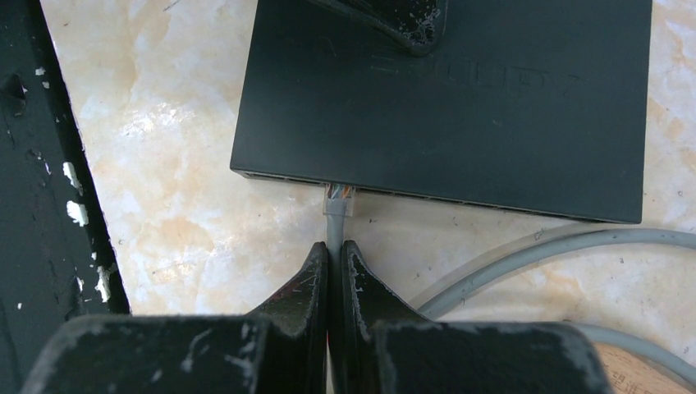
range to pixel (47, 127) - 15.0 centimeters
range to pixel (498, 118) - 13.5 centimeters
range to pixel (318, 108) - 13.5 centimeters
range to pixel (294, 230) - 15.3 centimeters
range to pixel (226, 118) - 15.6 centimeters
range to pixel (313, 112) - 13.5 centimeters
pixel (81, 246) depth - 14.6 centimeters
